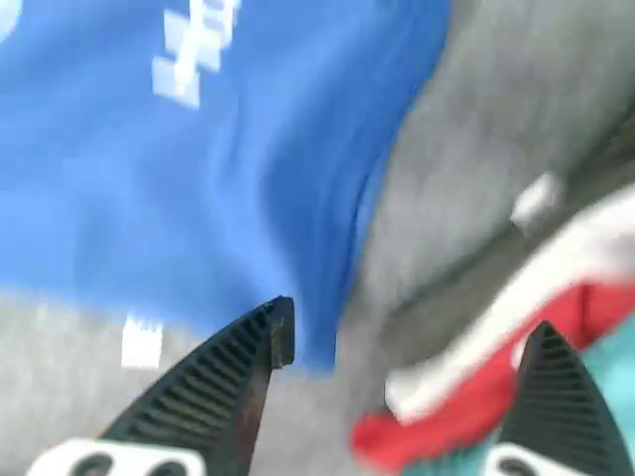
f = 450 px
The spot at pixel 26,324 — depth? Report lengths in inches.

8.0 in

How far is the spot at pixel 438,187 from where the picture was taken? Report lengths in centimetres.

17.2 cm

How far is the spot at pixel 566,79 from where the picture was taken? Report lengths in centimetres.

15.4 cm

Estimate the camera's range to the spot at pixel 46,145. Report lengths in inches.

6.6 in

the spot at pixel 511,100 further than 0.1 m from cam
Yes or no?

yes

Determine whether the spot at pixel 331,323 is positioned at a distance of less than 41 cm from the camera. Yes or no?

yes

